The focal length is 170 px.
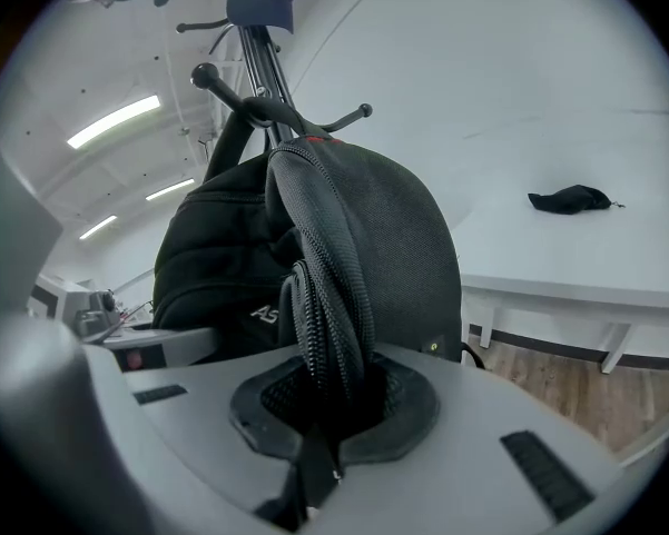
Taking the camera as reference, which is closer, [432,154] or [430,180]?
[432,154]

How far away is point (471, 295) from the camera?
236mm

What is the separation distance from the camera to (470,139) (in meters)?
0.44

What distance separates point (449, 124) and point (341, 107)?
2.333ft

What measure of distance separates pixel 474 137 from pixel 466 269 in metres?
0.64

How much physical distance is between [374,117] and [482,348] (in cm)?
146.6

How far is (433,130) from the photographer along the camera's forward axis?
1.759 ft

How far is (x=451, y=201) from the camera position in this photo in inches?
25.06

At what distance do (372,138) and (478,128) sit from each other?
0.56 meters

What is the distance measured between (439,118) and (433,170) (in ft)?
0.78

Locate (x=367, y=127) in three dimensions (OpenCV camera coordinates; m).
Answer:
(0.184, -0.802, 0.775)

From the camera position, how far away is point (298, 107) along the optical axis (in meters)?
1.11

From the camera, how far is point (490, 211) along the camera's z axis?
18.15 inches

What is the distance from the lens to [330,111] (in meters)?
0.91

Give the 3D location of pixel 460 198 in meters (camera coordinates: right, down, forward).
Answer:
(0.553, -0.302, 0.596)

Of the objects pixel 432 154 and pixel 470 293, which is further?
pixel 432 154

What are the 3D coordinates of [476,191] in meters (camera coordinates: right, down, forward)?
(0.589, -0.311, 0.525)

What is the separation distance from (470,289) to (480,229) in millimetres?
249

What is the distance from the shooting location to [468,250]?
0.911ft

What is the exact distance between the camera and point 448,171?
0.58 metres

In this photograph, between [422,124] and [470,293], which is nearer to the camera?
[470,293]
